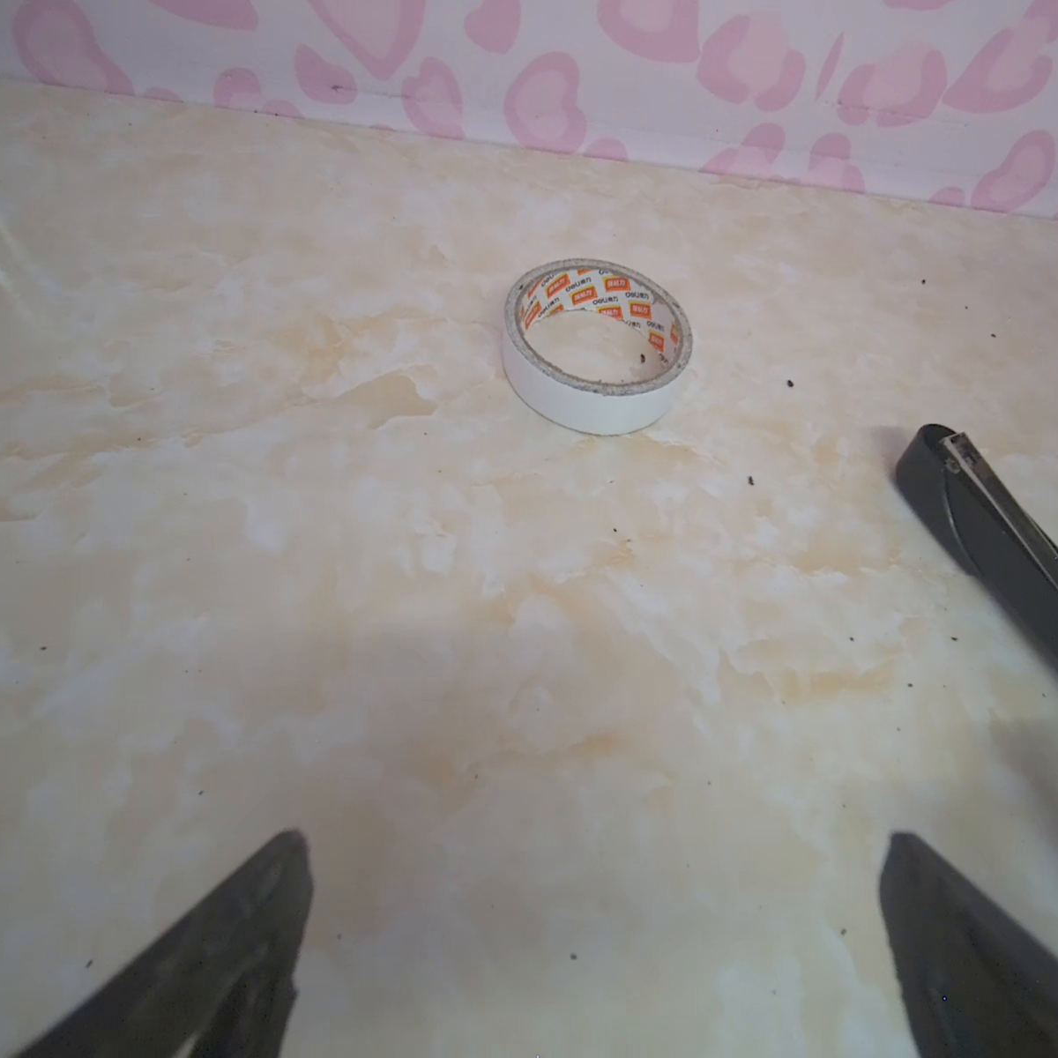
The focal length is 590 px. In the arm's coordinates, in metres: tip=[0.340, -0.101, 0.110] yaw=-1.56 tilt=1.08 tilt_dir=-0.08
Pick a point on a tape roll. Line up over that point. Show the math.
Tape roll: at (579, 284)
Where the gripper would land: (529, 916)
Offset right in the image: about 0.011 m
Offset up in the image: about 0.262 m
Image right, in the arm's axes = (cos(yaw), sin(yaw)) = (cos(-1.56), sin(-1.56)) = (0.011, -1.000)
Image up, in the arm's axes = (-sin(yaw), cos(yaw)) = (1.000, 0.011)
Move = offset right * image right + offset up * image up = 0.011 * (0.011, -1.000) + 0.262 * (1.000, 0.011) = (0.262, -0.008) m
Goal = tip + move = (0.340, -0.101) + (0.262, -0.008) = (0.602, -0.109) m
Distance to move = sqrt(0.262^2 + (-0.008)^2) = 0.262 m
Lined up before the move (within 0.02 m)? 0.262 >= 0.02, so no
